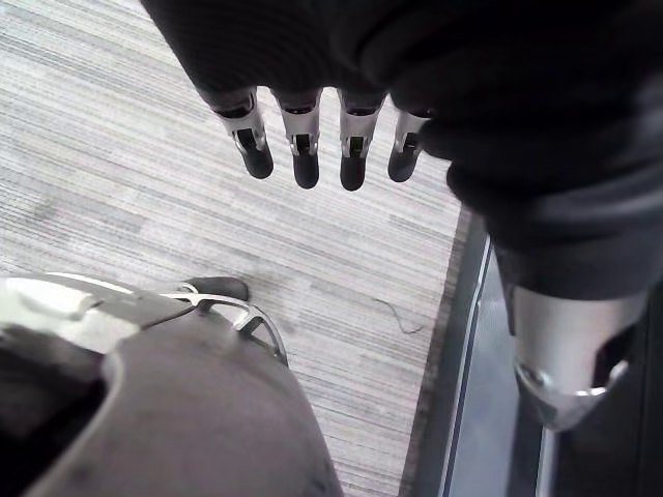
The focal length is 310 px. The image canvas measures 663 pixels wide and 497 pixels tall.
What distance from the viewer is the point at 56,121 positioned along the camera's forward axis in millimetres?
571

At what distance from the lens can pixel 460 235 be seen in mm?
680

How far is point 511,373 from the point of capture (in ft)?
1.607

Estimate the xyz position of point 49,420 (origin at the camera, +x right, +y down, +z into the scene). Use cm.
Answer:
(-8.9, 4.9, 9.5)

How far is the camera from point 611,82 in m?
0.044

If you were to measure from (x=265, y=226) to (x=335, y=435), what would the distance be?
394mm

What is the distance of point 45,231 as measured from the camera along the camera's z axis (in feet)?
1.747

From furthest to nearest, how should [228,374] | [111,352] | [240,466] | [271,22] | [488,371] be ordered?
[488,371], [228,374], [111,352], [240,466], [271,22]

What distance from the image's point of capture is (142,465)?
84 millimetres

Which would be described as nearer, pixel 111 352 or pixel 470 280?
pixel 111 352

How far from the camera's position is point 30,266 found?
0.518 metres

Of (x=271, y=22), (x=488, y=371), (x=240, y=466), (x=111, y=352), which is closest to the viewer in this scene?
(x=271, y=22)

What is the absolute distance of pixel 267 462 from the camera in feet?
0.386

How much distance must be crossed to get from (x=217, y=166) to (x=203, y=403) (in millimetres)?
576

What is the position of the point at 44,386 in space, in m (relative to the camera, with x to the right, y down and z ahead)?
(-0.101, 0.043, 0.107)

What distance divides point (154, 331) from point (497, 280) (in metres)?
0.509

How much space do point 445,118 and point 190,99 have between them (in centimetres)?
71.0

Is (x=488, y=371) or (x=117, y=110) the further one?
(x=117, y=110)

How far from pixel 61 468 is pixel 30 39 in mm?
868

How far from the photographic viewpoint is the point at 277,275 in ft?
1.933

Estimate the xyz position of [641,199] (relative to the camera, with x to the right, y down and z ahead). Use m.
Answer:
(0.050, -0.010, 0.053)

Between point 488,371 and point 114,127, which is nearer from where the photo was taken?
point 488,371

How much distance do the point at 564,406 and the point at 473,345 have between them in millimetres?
441
